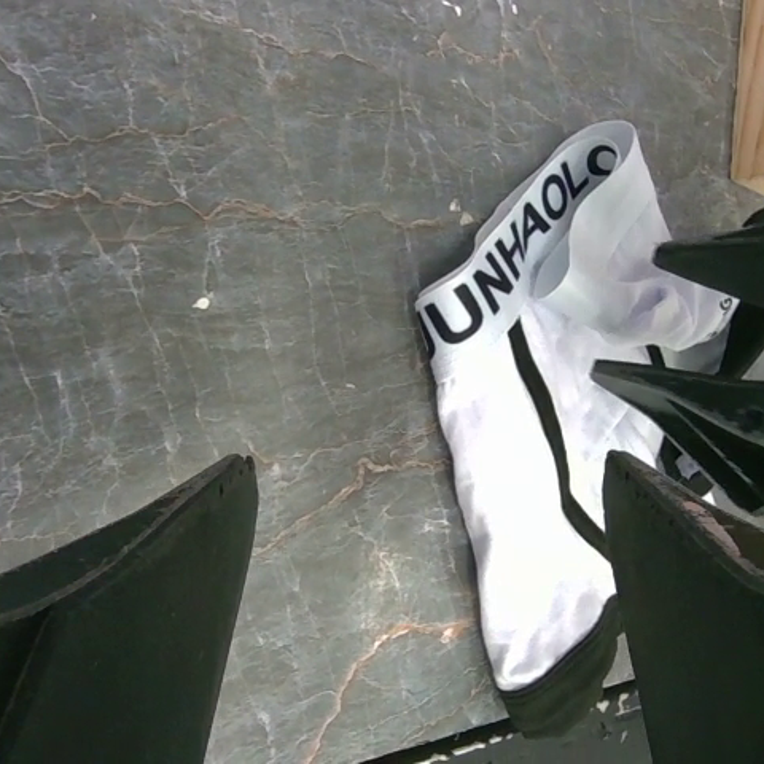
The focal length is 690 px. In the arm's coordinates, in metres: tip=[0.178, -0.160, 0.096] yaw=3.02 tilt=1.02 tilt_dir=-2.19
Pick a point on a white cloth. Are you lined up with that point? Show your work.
White cloth: at (557, 277)
Where the gripper would land if it went straight down: (254, 434)
Gap right in the image: about 0.114 m
Gap up in the image: about 0.055 m
Image right, in the arm's axes = (cos(yaw), sin(yaw)) = (cos(3.02), sin(3.02)) = (-0.993, 0.121)
Image up, in the arm's axes = (-sin(yaw), cos(yaw)) = (-0.121, -0.993)
Move = gap right * image right + gap up * image up = 0.114 * (-0.993, 0.121) + 0.055 * (-0.121, -0.993) = (-0.120, -0.041) m
New position = tip + move = (0.178, -0.160) + (-0.120, -0.041) = (0.058, -0.201) m
Distance to move = sqrt((-0.120)^2 + (-0.041)^2) = 0.127 m
Lined up (within 0.02 m)? 0.127 >= 0.02, so no
